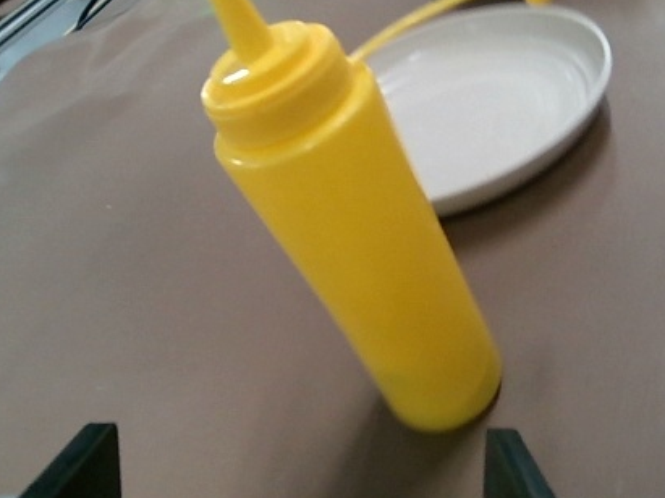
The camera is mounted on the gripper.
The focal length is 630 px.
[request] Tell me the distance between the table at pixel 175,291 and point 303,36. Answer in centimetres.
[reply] Around 24.5 centimetres
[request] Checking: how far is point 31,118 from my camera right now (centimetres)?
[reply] Around 76.0 centimetres
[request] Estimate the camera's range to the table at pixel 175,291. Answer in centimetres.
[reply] Around 36.8 centimetres
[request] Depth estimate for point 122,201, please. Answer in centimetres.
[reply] Around 48.7 centimetres
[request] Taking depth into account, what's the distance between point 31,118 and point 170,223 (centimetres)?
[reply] Around 44.2 centimetres
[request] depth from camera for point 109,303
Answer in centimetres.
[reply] Around 38.8 centimetres
